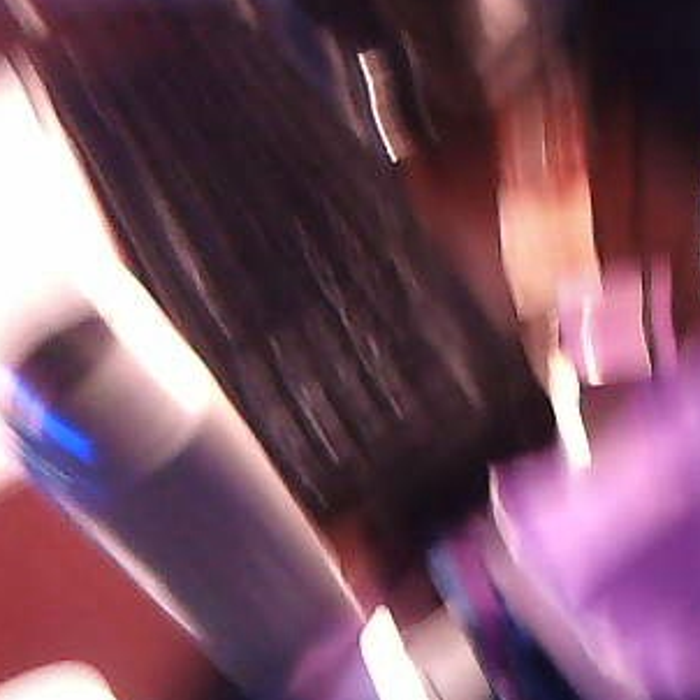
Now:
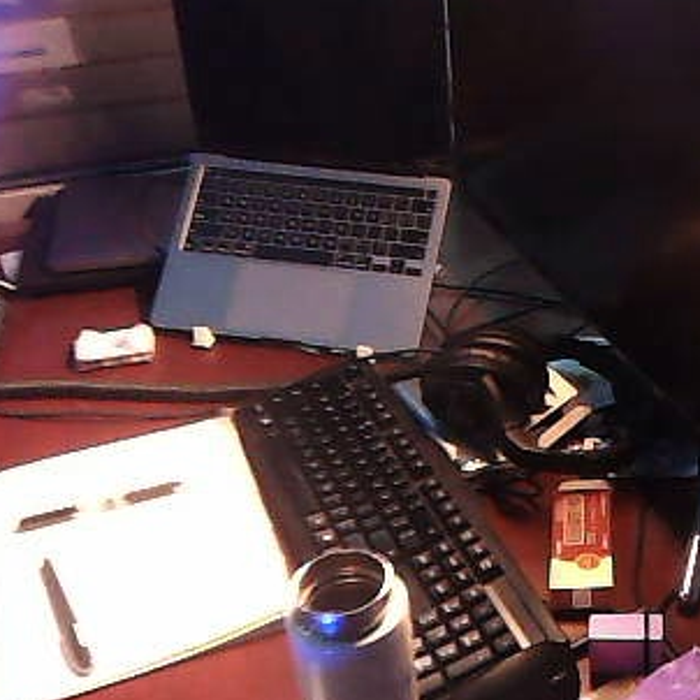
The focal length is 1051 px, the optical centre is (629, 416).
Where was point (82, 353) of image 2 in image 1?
out of view
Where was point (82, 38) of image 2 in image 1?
out of view
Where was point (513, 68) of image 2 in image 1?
out of view
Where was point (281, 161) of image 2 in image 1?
out of view
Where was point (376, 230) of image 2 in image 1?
out of view
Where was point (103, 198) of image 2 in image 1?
out of view
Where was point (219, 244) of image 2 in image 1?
out of view
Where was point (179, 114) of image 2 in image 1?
out of view
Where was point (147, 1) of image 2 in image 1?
out of view
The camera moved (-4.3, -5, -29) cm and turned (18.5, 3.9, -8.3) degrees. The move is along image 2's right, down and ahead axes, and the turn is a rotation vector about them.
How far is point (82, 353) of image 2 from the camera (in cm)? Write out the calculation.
Match in image 1: out of view, so can't triangulate
Estimated depth ≈ 112.7 cm
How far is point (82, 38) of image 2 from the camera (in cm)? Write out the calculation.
Match in image 1: out of view, so can't triangulate
Estimated depth ≈ 135.7 cm
